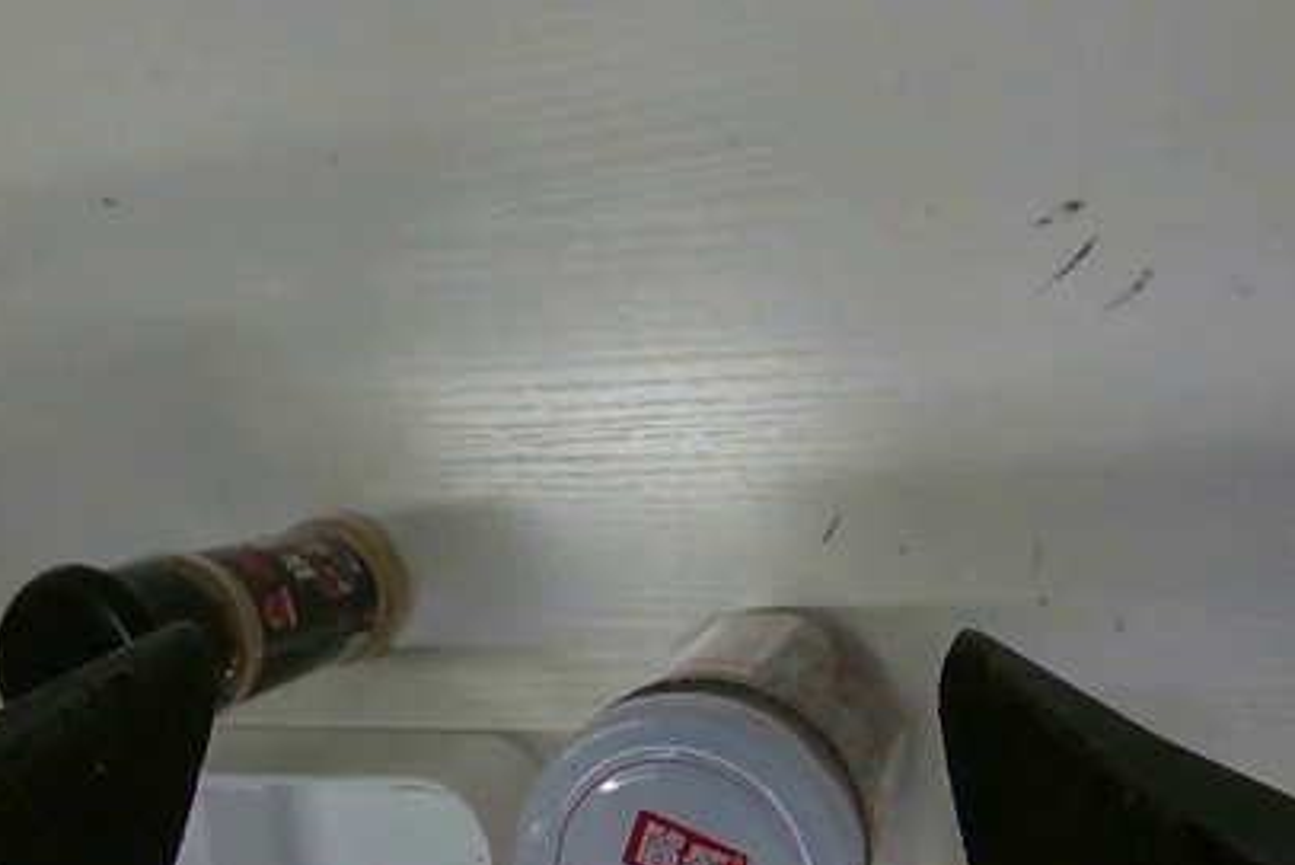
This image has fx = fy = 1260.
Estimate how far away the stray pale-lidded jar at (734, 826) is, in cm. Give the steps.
True span ≈ 5.9 cm
Edges: (539, 777), (870, 861)
Apparent span = sqrt((870 - 539)^2 + (861 - 777)^2) = 341 px
Depth = focal length * true span / apparent span = 1260 * 5.9 / 341 = 21.8 cm
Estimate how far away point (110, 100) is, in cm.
34.9
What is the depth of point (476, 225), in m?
0.32
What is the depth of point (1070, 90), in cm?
27.2
